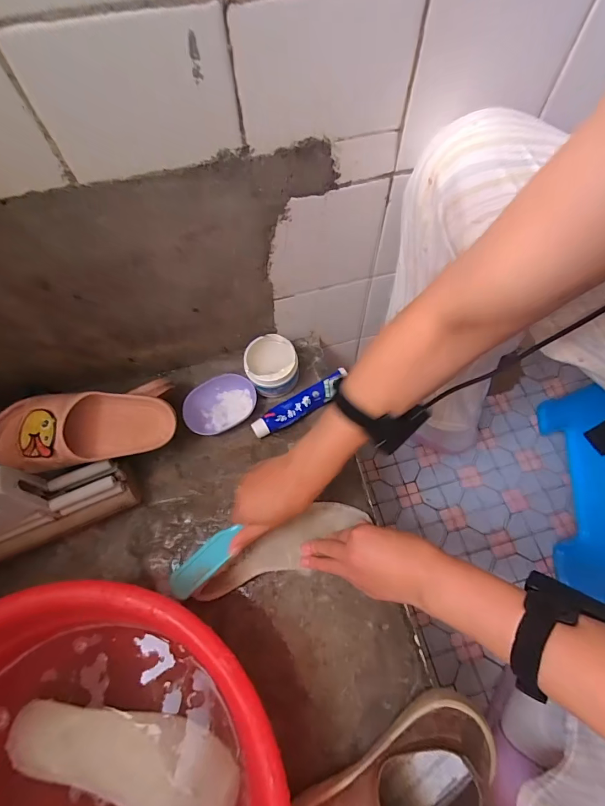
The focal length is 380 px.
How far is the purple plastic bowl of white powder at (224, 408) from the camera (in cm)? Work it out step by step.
Edge pixels: (184, 423), (255, 387)
Actual span ≈ 11.8 cm
Apparent span = √((255 - 184)² + (423 - 387)²) = 80 px
Distance from the camera = focal length · actual span / apparent span = 380 · 11.8 / 80 = 56.0 cm
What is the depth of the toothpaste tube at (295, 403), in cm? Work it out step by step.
Edge pixels: (252, 430), (346, 375)
Actual span ≈ 16.4 cm
Apparent span = √((346 - 252)² + (430 - 375)²) = 109 px
Distance from the camera = focal length · actual span / apparent span = 380 · 16.4 / 109 = 57.2 cm
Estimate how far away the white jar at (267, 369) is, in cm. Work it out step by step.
Edge pixels: (270, 333), (270, 397)
Actual span ≈ 9.5 cm
Apparent span = 397 - 333 = 64 px
Distance from the camera = focal length · actual span / apparent span = 380 · 9.5 / 64 = 56.4 cm
